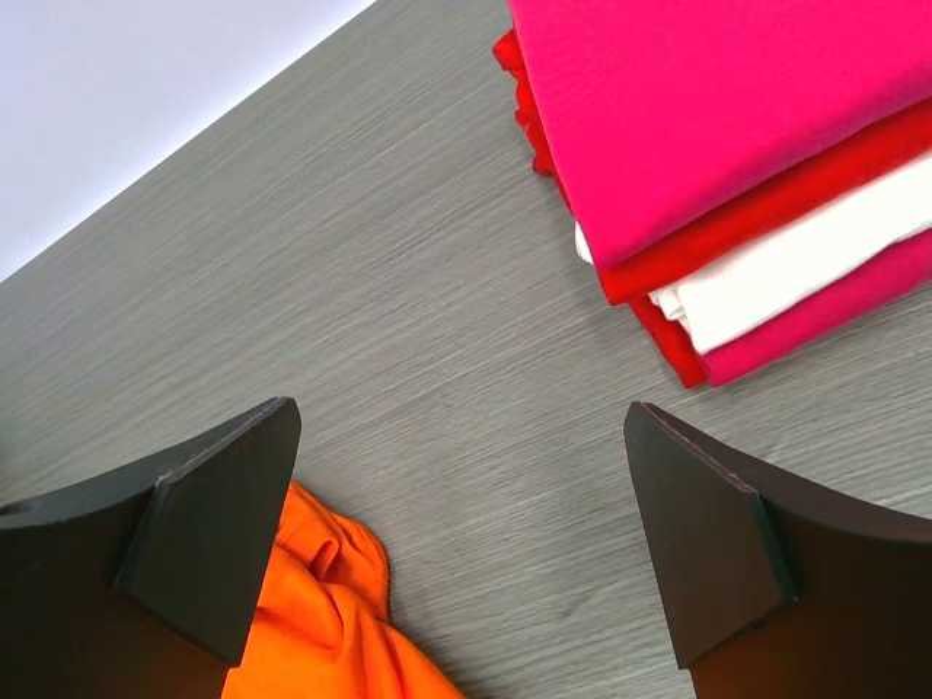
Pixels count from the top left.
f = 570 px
**If the orange cloth @ [325, 641] were pushed sideways toward the image's nearest edge, would it go right or left?**
left

**If a printed copy of the photo were rotated by 180 degrees twice, where would the orange cloth @ [325, 641] be, right or left?**
left

**If someone accidentally deleted half the image and the white cloth @ [768, 275] vanished, which half went, left or right?**
right

